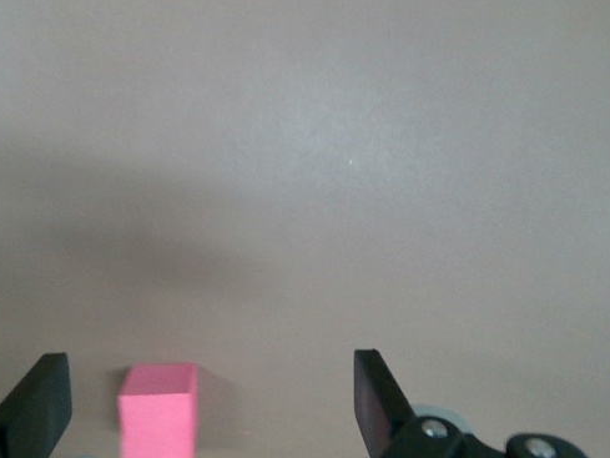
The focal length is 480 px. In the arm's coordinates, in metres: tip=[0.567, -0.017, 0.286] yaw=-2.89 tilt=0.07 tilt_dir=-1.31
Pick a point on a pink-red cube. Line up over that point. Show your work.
Pink-red cube: pixel (157, 399)
Going straight down, the gripper lands at: (230, 230)
Error right in the picture ~ -0.061 m
Error up in the picture ~ -0.132 m
Picture right, in the arm's axes = (cos(yaw), sin(yaw)) = (cos(-2.89), sin(-2.89)) = (-0.969, -0.249)
Picture up, in the arm's axes = (-sin(yaw), cos(yaw)) = (0.249, -0.969)
Move = error right * picture right + error up * picture up = -0.061 * (-0.969, -0.249) + (-0.132) * (0.249, -0.969) = (0.026, 0.143) m
Goal = tip + move = (0.567, -0.017) + (0.026, 0.143) = (0.593, 0.126) m
Distance to move = sqrt(0.026**2 + 0.143**2) = 0.145 m
Lined up before moving (within 0.02 m)? 0.145 >= 0.02, so no
